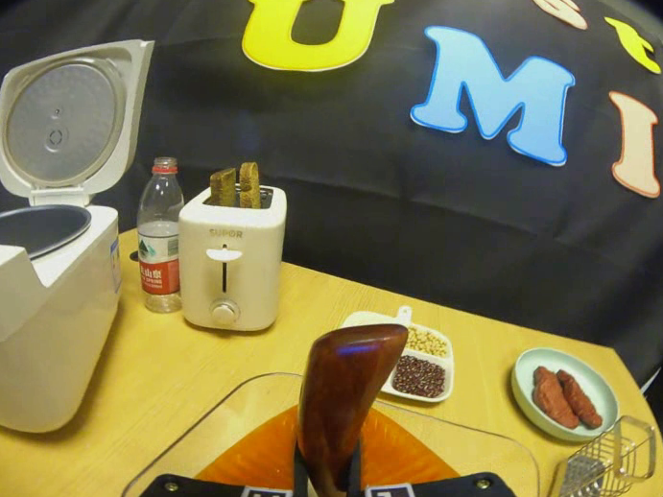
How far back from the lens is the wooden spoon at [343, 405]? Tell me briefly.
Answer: Roughly 7.6 centimetres from the viewpoint.
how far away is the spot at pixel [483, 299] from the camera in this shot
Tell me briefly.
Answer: 58.5 centimetres, roughly.
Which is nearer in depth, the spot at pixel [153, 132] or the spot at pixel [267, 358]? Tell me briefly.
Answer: Pretty sure it's the spot at pixel [267, 358].
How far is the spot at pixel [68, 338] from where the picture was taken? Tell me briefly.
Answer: Its depth is about 16.5 centimetres.
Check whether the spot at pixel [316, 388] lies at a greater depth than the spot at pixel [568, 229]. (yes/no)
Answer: No
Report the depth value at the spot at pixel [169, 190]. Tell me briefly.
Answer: Around 31.5 centimetres.
